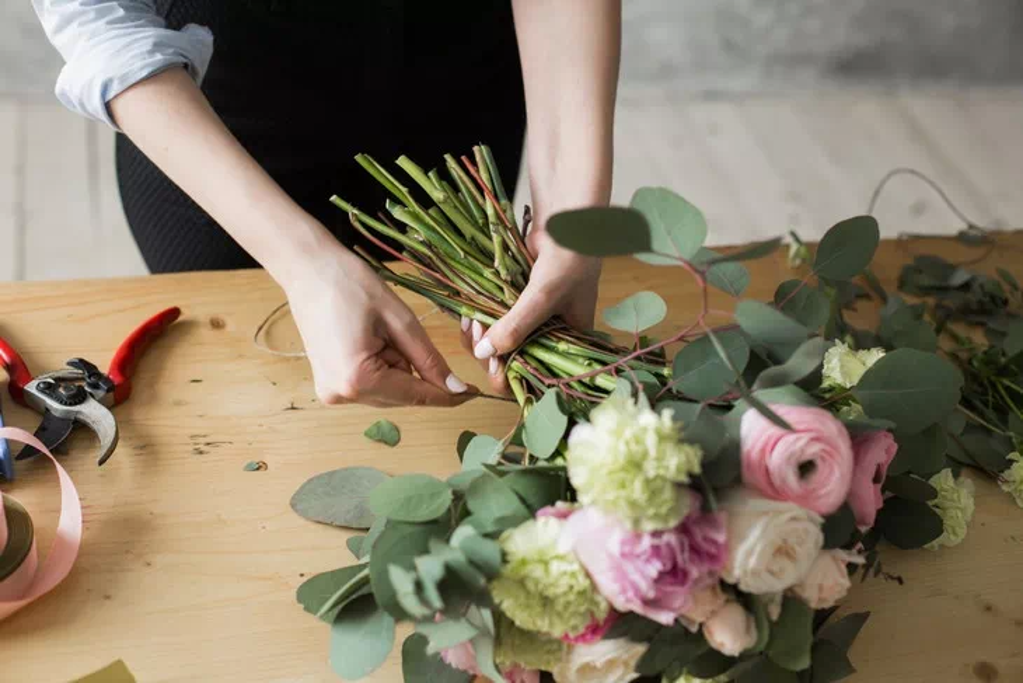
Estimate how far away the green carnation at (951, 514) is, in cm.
91.8
